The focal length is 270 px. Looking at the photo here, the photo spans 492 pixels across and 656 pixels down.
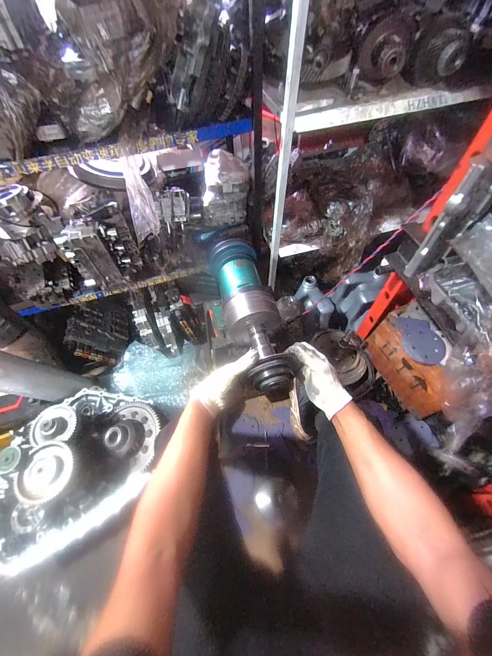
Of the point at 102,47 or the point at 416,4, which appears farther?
the point at 416,4

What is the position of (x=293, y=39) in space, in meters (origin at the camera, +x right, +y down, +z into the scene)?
(0.087, -0.526, 0.496)

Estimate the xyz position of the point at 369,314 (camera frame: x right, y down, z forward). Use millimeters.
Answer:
(422, -46, 930)

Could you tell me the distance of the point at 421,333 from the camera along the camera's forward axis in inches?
29.66

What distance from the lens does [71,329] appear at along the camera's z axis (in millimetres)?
990

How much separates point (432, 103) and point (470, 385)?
65.1 cm

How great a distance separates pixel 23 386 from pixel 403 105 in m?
1.292

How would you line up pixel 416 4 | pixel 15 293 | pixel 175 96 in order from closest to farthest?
pixel 175 96 → pixel 416 4 → pixel 15 293

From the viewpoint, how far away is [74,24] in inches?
17.72

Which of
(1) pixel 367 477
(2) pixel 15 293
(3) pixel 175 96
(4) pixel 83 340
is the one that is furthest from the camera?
(4) pixel 83 340

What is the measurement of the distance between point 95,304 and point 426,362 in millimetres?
1163

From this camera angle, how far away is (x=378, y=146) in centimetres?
94.4

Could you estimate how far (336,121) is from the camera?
23.87 inches

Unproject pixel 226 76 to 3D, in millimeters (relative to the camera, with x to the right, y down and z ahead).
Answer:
(-36, -474, 514)

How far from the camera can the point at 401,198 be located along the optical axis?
36.05 inches

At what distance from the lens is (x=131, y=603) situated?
0.288m

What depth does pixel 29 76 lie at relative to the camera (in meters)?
0.509

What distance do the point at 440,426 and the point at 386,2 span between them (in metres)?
1.042

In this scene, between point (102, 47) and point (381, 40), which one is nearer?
point (102, 47)

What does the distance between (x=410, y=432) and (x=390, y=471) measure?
0.554 m

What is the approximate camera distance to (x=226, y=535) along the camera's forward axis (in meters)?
0.475

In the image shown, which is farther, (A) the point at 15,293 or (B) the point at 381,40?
(A) the point at 15,293

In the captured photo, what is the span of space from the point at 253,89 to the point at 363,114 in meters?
0.255
